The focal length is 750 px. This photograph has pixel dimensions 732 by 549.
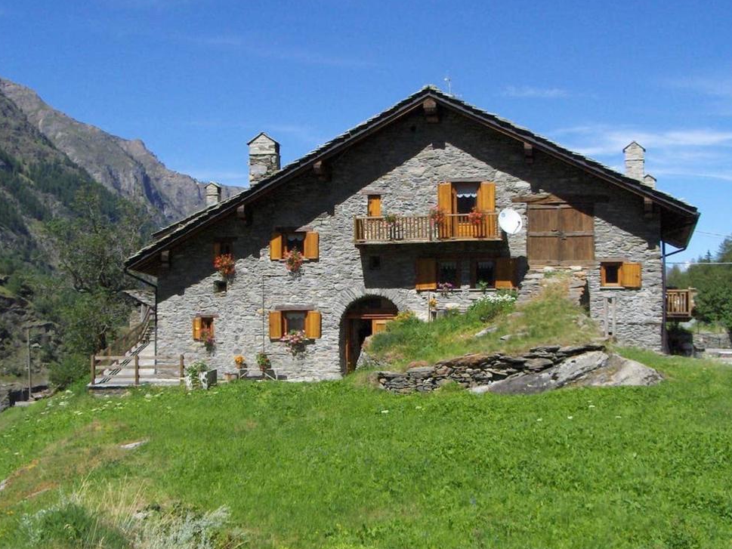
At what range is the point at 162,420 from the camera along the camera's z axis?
17698 millimetres

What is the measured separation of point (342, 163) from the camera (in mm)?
26056

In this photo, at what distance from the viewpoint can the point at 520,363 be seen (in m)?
18.1

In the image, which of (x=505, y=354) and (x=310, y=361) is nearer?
(x=505, y=354)

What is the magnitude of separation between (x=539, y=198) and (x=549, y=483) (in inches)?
631

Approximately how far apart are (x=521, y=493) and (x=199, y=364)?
17105 millimetres

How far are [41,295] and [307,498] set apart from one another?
5194 centimetres

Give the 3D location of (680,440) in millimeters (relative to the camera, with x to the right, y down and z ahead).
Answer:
(5060, 2676, 11835)

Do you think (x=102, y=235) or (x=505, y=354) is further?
(x=102, y=235)

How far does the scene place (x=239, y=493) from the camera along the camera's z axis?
10.7 m

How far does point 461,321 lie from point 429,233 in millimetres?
3591

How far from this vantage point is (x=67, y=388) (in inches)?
1271

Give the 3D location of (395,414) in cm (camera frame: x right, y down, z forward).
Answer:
(65, 307, 1630)

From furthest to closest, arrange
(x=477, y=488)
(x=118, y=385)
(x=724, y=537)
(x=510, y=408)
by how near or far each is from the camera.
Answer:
(x=118, y=385) → (x=510, y=408) → (x=477, y=488) → (x=724, y=537)

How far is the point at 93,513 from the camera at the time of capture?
8.35 metres

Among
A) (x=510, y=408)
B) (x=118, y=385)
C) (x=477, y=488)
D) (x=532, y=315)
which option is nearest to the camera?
(x=477, y=488)

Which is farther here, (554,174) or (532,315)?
(554,174)

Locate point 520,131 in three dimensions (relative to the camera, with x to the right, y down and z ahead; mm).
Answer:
(5070, -4719, 24480)

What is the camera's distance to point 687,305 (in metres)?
25.7

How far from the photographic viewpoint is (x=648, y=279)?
2435 cm

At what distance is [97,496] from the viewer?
9896 millimetres

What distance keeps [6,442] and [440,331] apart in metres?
12.1

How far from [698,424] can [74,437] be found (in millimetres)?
13386
